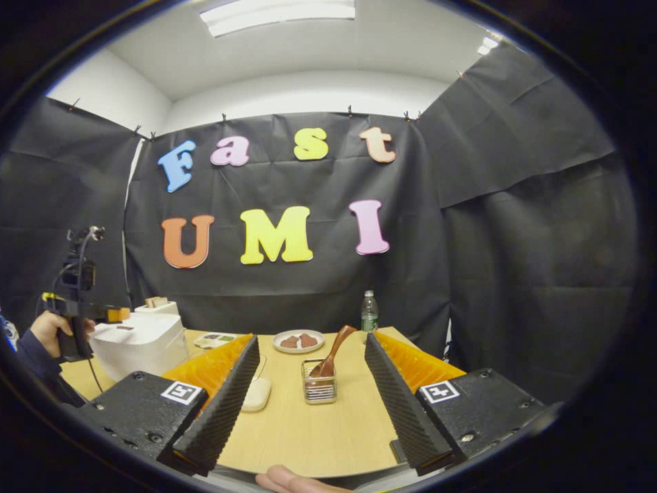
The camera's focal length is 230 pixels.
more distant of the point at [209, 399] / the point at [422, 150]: the point at [422, 150]
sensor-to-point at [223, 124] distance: 104 cm
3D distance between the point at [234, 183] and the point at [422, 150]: 110 cm
